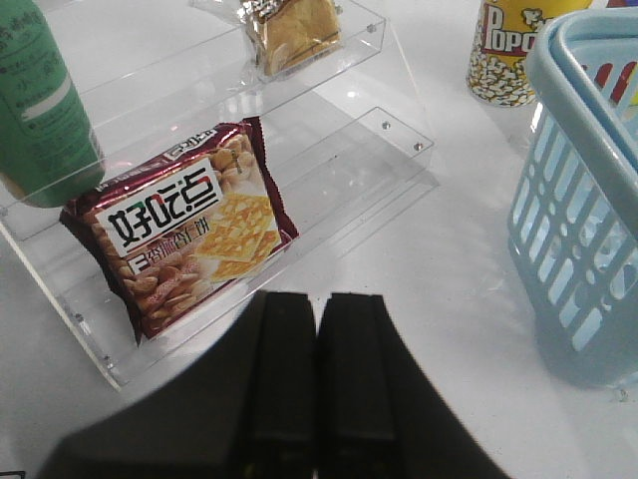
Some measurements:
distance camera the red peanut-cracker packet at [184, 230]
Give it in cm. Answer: About 34 centimeters.
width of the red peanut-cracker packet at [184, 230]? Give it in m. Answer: About 0.14 meters.
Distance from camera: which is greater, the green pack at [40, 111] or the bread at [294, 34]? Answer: The bread.
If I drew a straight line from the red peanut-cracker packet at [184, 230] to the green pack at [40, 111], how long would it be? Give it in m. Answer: About 0.11 meters.
